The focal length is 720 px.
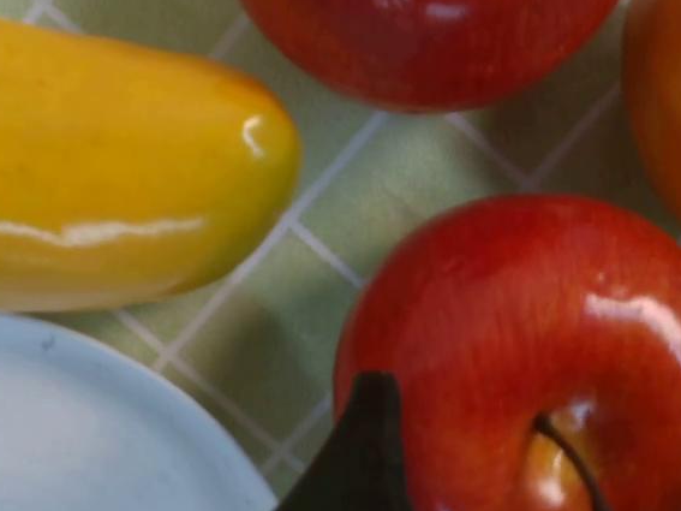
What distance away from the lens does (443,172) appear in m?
0.18

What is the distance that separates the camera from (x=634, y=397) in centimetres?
12.0

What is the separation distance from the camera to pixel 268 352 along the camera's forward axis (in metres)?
0.19

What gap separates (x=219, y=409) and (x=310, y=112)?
0.08 m

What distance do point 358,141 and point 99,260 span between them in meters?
0.07

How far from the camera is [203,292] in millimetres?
184

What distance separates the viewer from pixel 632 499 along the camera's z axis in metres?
0.12

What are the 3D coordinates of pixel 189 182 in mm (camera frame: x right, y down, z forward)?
(-27, -13, 132)

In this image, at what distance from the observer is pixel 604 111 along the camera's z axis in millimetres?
177

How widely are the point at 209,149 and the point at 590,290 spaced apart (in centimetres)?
7.1

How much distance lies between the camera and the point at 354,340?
0.423 feet

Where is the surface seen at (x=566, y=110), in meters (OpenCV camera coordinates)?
(0.055, -0.035, 0.177)

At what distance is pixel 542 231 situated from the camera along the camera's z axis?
0.408ft

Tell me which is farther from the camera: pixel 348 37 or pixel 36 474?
pixel 36 474

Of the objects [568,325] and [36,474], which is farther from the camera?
[36,474]

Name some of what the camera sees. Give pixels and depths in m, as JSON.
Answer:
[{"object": "white plate", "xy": [75, 458], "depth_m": 0.188}]

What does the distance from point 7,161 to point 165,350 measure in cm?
7.4

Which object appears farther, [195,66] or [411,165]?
[411,165]
